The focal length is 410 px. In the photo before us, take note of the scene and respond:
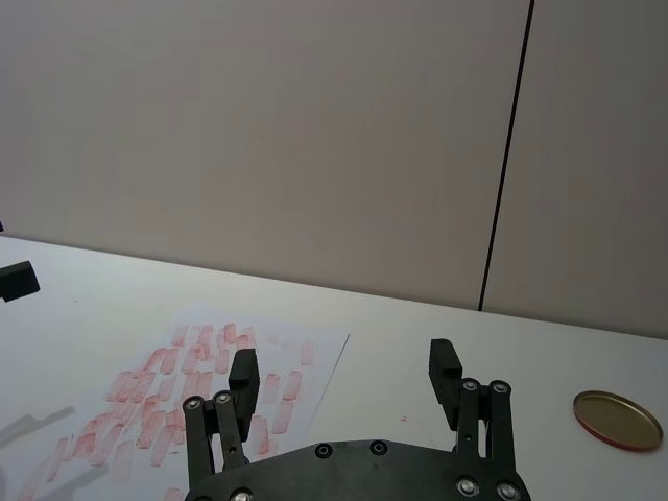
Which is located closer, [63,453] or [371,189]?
[63,453]

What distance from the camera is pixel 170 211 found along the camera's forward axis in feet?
1.960

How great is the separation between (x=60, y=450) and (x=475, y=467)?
36.5 cm

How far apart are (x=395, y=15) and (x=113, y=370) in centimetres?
46.1

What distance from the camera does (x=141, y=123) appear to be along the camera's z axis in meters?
0.557

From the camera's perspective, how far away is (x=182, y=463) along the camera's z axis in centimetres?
32.0

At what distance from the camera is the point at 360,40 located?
17.26 inches

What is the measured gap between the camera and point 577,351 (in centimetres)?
44.1

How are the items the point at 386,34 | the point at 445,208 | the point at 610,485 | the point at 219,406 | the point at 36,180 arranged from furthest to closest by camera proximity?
the point at 36,180, the point at 445,208, the point at 386,34, the point at 610,485, the point at 219,406

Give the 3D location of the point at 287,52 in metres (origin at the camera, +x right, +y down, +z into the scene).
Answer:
(-0.053, -0.226, 0.465)

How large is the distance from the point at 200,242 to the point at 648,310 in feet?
1.872

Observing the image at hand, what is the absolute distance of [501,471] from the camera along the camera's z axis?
0.095m

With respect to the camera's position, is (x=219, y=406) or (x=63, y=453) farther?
(x=63, y=453)

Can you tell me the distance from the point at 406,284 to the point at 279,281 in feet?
0.578

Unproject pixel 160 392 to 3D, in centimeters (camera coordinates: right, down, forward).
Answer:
(-16.4, 13.4, 38.4)

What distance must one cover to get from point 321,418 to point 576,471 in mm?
206

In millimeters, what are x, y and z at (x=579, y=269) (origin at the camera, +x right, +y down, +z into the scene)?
(276, 21, 459)

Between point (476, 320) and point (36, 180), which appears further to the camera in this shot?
point (36, 180)

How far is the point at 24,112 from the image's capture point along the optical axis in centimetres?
60.6

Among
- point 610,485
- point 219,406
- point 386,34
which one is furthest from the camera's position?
point 386,34

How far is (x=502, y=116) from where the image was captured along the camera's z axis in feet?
1.397

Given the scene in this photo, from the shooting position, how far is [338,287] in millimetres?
561

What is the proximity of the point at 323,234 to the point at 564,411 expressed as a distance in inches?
12.85
